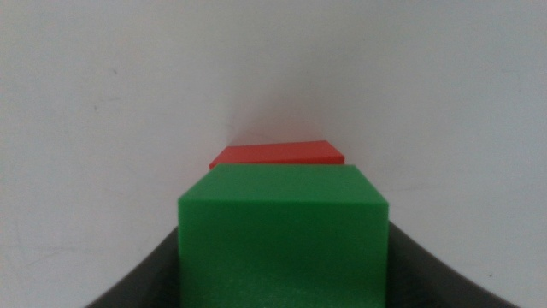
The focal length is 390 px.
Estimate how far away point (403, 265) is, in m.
0.090
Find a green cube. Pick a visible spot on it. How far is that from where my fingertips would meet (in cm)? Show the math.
Where the fingertips would meet: at (286, 255), depth ≈ 11.9 cm
Green cube: at (284, 222), depth ≈ 10.0 cm
Ahead = object depth - fingertip depth = 10.0 - 11.9 = -1.9 cm
Right of the fingertips ≈ -0.1 cm
Down from the fingertips ≈ -1.3 cm
Distance = √(ahead² + right² + down²) = √((-1.9)² + (-0.1)² + (-1.3)²) = 2.3 cm
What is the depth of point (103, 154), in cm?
18.8
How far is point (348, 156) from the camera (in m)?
0.194
